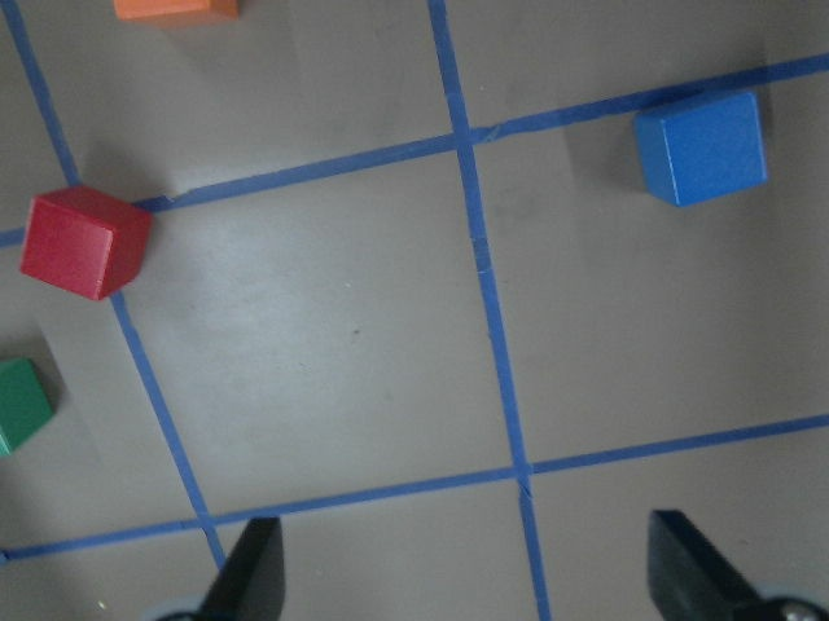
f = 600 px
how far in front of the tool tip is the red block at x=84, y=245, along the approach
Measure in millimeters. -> 192 millimeters
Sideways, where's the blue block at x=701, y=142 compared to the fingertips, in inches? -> right by 5.4 inches
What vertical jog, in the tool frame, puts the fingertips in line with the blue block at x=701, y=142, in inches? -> up by 5.2 inches
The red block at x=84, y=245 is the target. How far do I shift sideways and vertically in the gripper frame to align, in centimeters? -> left by 20.4 centimeters / up by 7.9 centimeters
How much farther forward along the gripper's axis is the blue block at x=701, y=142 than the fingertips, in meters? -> 0.168 meters
